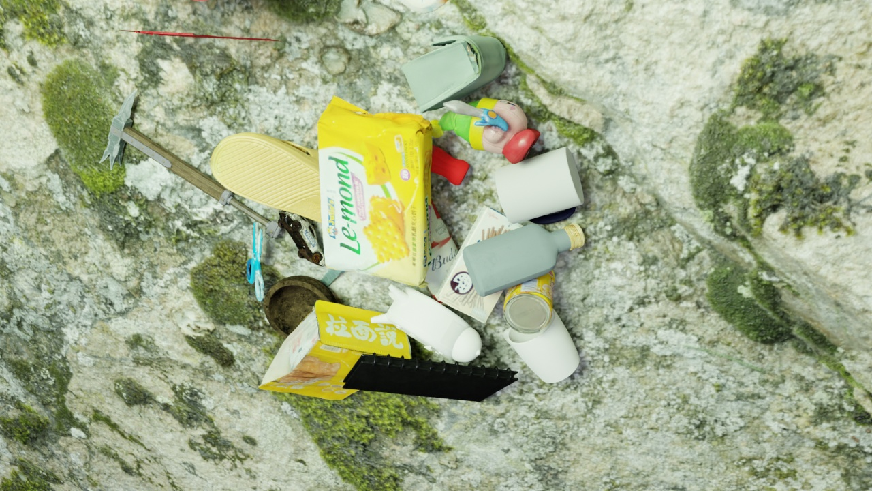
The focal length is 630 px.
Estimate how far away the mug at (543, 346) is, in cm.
94.4
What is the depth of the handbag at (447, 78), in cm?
77.5
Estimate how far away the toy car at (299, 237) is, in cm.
97.8
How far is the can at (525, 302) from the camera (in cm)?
88.7
